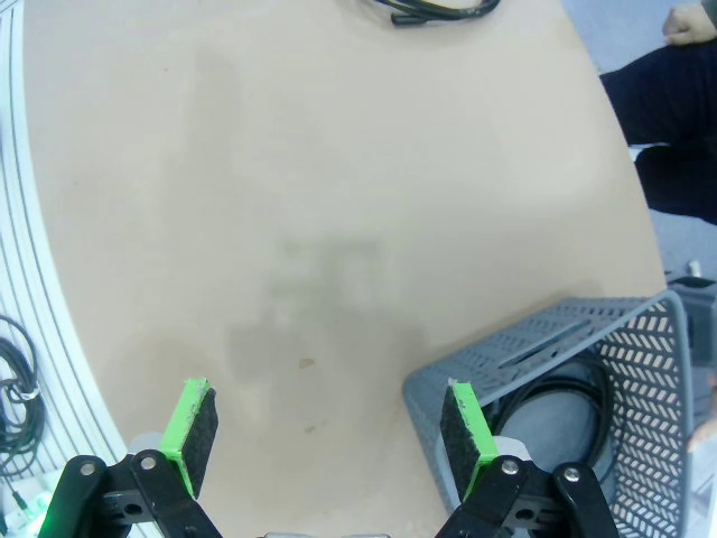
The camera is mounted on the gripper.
### The spot at pixel (113,44) or the spot at pixel (658,226), farther from camera? Use a full sentence.
In terms of distance to the camera, between the spot at pixel (113,44) and the spot at pixel (658,226) the larger belongs to the spot at pixel (658,226).

### Where in the image do you see the tan worktop, and how far from the camera (in millimeters)?
(337,202), 332 millimetres

